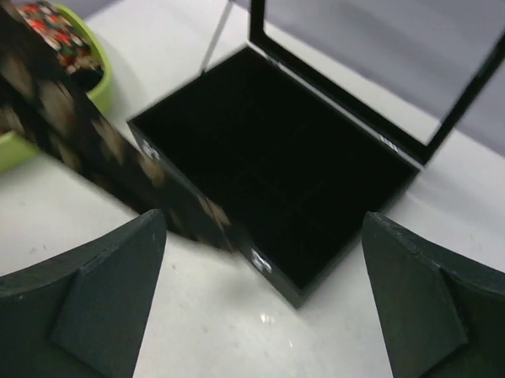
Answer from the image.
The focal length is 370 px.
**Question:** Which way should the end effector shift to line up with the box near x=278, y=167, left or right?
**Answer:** It's right for the box near x=278, y=167.

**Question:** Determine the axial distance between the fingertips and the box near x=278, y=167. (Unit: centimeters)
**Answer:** Close to 25.7 cm.

